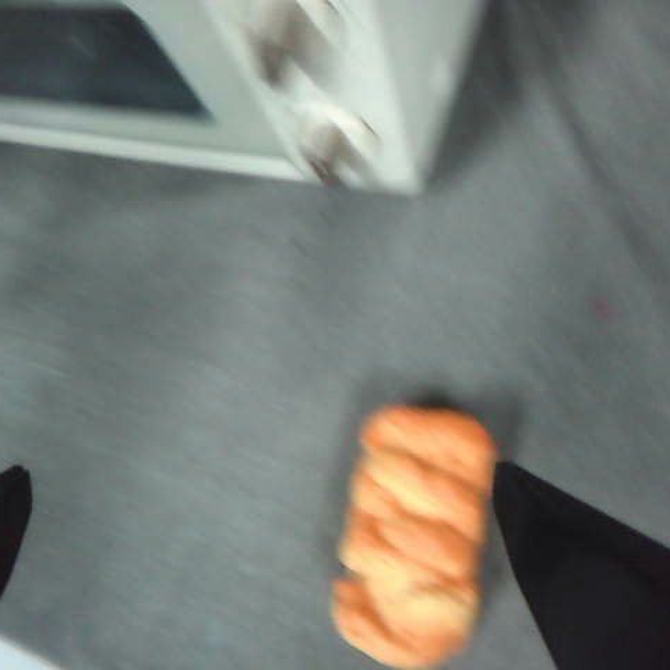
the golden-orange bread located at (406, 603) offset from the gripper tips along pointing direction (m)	0.10
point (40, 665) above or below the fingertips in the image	below
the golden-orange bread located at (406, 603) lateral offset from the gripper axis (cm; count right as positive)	6
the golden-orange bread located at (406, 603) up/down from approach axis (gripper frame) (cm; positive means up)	-12
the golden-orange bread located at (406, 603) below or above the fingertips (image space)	below
